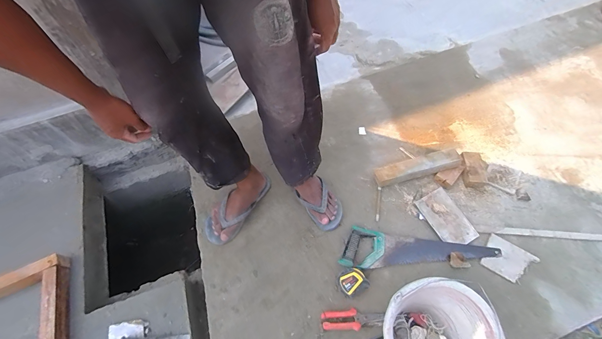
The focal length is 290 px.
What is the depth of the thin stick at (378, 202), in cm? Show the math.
Edge pixels: (379, 186), (376, 221)
Real size ≈ 11.0 cm
Size in pixels = √((379 − 376)² + (221 − 186)²) = 35 px
Distance from the camera = focal length × real size ÷ size in pixels = 290 × 11.0 ÷ 35 = 91.1 cm
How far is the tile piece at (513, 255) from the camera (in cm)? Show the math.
Edge pixels: (490, 235), (539, 261)
Real size ≈ 15.7 cm
Size in pixels = √((539 − 490)² + (261 − 235)²) = 55 px
Distance from the camera = focal length × real size ÷ size in pixels = 290 × 15.7 ÷ 55 = 82.8 cm
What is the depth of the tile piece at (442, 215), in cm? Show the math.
Edge pixels: (428, 193), (467, 244)
Real size ≈ 19.2 cm
Size in pixels = √((467 − 428)² + (244 − 193)²) = 64 px
Distance from the camera = focal length × real size ÷ size in pixels = 290 × 19.2 ÷ 64 = 87.0 cm
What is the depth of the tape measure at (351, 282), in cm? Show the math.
Edge pixels: (340, 290), (364, 274)
Real size ≈ 7.8 cm
Size in pixels = √((364 − 340)² + (290 − 274)²) = 29 px
Distance from the camera = focal length × real size ÷ size in pixels = 290 × 7.8 ÷ 29 = 78.0 cm
